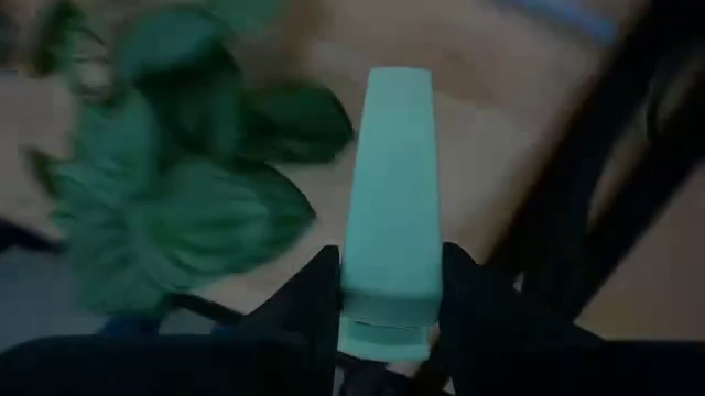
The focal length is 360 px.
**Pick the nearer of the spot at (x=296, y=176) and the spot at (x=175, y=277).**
The spot at (x=175, y=277).

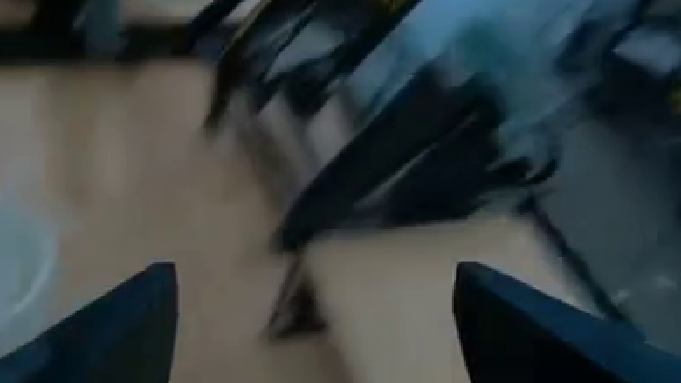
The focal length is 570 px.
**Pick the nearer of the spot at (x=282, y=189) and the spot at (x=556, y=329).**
The spot at (x=556, y=329).

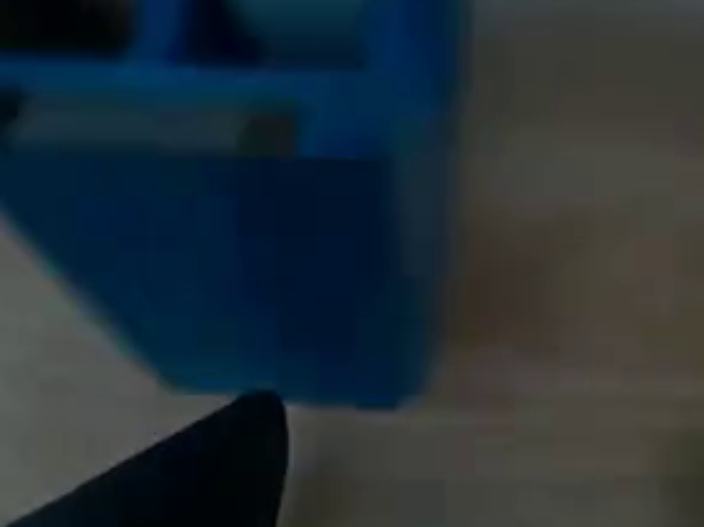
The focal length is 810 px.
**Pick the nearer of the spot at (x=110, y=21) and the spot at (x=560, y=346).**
The spot at (x=560, y=346).

